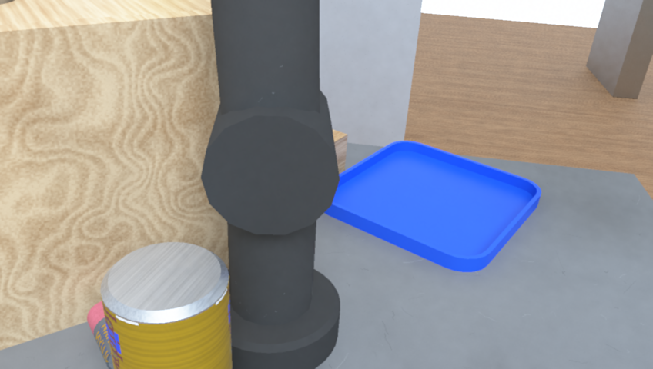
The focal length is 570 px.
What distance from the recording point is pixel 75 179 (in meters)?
0.383

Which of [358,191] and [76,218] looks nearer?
[76,218]

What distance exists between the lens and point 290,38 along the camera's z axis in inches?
11.88

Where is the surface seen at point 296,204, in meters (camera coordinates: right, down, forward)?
(-0.018, 0.012, 0.334)

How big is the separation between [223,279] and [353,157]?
1.386 feet

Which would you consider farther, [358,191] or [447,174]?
[447,174]

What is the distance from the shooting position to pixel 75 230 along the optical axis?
39.9 cm

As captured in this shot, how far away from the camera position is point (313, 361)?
400mm

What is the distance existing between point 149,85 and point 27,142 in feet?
0.272

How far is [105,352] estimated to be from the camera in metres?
0.387

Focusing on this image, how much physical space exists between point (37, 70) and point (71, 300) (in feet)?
0.574

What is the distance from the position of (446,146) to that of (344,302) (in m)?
2.024

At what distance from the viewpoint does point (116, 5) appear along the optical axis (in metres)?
0.392

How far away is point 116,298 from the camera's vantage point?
0.284m

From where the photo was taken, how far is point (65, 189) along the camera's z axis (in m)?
0.382

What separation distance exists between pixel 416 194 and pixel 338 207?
0.103m

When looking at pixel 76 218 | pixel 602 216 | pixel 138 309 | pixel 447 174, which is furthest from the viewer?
pixel 447 174

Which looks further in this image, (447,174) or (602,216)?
(447,174)

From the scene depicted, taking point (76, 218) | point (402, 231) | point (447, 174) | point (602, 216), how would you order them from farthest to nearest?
point (447, 174)
point (602, 216)
point (402, 231)
point (76, 218)

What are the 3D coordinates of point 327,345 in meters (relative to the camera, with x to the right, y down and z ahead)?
(0.001, 0.115, 0.407)

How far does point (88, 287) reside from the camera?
0.425 m

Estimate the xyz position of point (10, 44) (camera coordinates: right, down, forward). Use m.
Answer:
(-0.181, -0.080, 0.327)

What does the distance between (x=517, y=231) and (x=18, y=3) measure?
480mm
